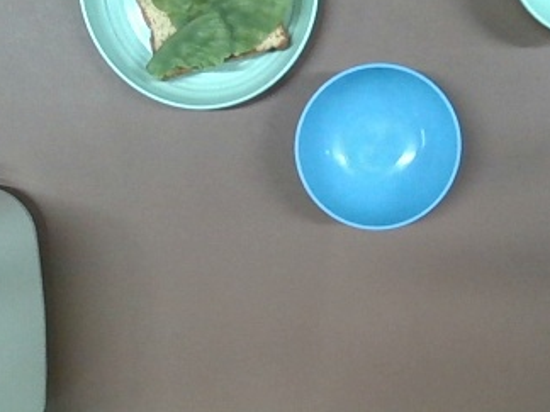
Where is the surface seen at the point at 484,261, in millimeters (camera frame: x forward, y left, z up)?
(595, -194, -52)

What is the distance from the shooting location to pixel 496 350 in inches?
23.98

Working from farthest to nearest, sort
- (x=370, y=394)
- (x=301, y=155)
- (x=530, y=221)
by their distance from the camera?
(x=370, y=394) → (x=530, y=221) → (x=301, y=155)

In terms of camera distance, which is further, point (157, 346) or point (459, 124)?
point (157, 346)

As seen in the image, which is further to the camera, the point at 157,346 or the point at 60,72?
the point at 157,346

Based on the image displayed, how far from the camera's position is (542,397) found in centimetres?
61.3

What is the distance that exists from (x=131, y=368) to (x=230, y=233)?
0.562 ft

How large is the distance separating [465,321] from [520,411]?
10.9 centimetres

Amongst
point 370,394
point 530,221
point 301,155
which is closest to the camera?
point 301,155

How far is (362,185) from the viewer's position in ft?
1.89

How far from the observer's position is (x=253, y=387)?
64.3cm

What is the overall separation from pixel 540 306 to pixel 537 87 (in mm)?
202

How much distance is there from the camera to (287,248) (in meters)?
0.61

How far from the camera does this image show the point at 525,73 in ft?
1.84

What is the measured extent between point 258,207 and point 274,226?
22mm

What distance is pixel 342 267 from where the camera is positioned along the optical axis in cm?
61.2

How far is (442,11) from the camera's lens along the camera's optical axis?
0.56m

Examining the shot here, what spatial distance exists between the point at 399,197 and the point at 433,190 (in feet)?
0.11

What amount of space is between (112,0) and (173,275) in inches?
9.83

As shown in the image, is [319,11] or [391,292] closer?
[319,11]

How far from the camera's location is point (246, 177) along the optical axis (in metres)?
0.60

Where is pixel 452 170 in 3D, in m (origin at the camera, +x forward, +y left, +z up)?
(0.530, -0.145, 0.029)

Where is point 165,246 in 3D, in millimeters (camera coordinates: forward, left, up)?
(625, 102, -39)
